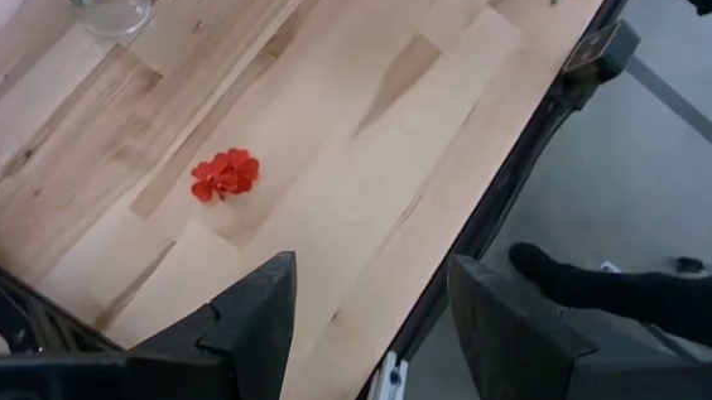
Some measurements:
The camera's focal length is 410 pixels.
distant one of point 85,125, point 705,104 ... point 705,104
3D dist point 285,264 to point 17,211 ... 29.4 cm
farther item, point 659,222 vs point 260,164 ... point 659,222
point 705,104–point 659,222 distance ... 51.0 cm
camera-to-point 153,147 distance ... 30.9 cm
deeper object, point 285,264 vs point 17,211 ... point 17,211
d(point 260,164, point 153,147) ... 8.3 cm
